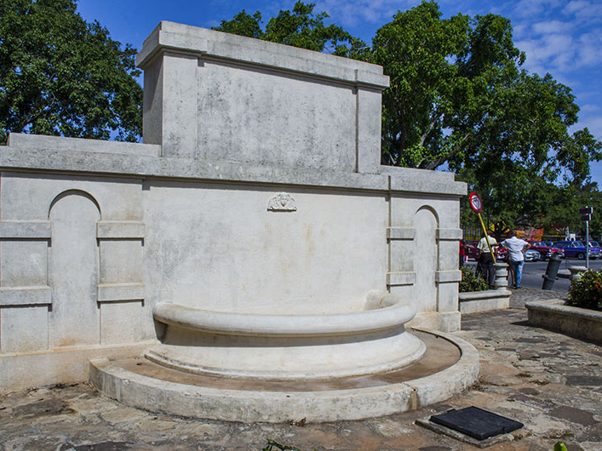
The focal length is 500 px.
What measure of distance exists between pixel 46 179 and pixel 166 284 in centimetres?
170

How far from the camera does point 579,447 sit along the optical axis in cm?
402

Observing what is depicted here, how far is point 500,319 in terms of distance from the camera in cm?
1010

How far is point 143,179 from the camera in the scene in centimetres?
563

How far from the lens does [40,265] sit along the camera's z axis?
518cm

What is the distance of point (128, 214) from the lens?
18.3ft

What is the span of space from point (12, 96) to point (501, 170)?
17.7m

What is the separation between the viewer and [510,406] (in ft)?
16.1

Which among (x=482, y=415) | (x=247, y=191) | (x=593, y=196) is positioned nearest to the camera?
(x=482, y=415)

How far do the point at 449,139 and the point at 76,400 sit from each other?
17.3 meters

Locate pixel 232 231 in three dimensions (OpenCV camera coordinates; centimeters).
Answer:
(-83, 7, 604)

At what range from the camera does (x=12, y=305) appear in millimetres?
5086

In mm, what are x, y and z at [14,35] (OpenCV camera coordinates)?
(-8211, -5462, 14249)

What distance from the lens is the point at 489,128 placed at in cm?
1894

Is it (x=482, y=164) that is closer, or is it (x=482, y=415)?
(x=482, y=415)

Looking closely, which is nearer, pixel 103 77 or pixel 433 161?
pixel 103 77

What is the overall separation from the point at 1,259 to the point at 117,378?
170 cm

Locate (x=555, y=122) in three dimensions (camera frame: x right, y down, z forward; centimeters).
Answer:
(947, -382, 1891)

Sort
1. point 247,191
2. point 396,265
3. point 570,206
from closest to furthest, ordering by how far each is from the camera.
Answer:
1. point 247,191
2. point 396,265
3. point 570,206

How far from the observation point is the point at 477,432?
13.4 ft

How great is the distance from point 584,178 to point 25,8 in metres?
21.9

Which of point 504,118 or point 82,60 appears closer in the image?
point 82,60

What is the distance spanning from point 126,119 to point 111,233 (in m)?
12.9
